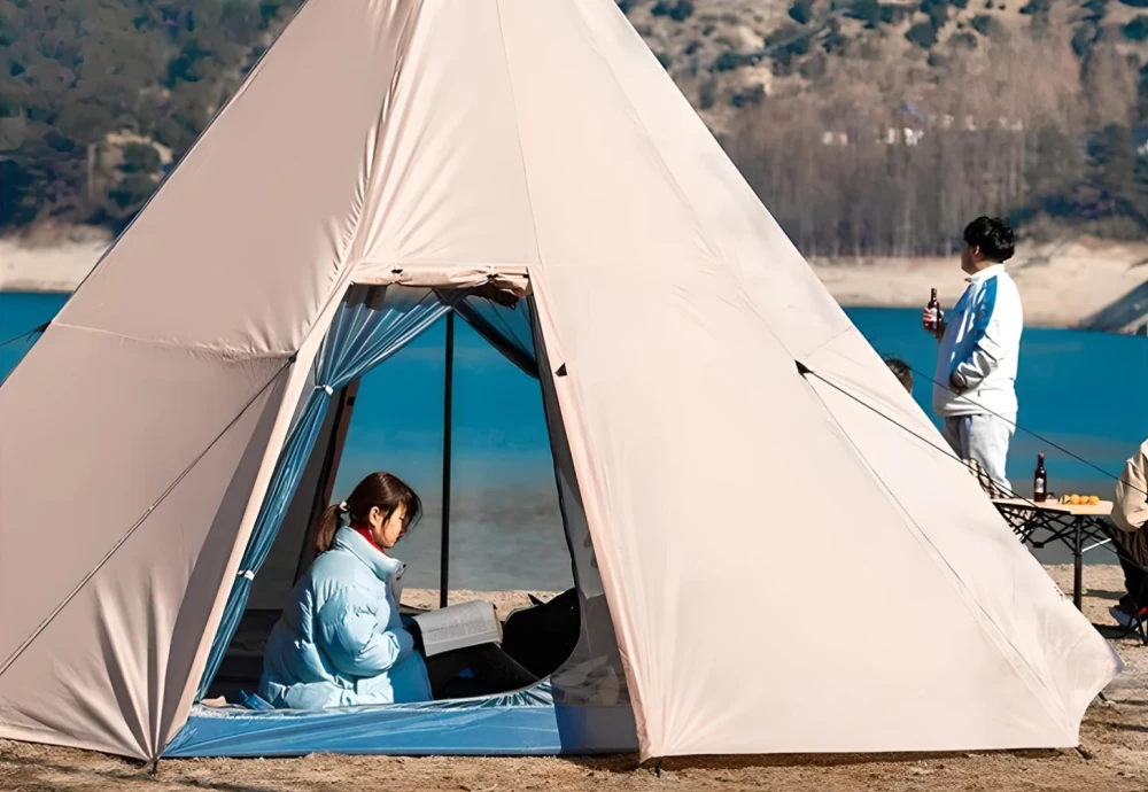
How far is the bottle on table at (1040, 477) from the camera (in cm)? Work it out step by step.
Endpoints: (1040, 452), (1040, 502)
Physical size ≈ 19.7 cm
Apparent size = 502 − 452 = 50 px
Focal length ≈ 3280 px
Distance from the camera = focal length × physical size / apparent size = 3280 × 19.7 / 50 = 1292.3 cm
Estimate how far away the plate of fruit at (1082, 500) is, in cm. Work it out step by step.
Endpoints: (1059, 499), (1100, 499)
Physical size ≈ 15.8 cm
Apparent size = 1100 − 1059 = 41 px
Distance from the camera = focal length × physical size / apparent size = 3280 × 15.8 / 41 = 1264.0 cm
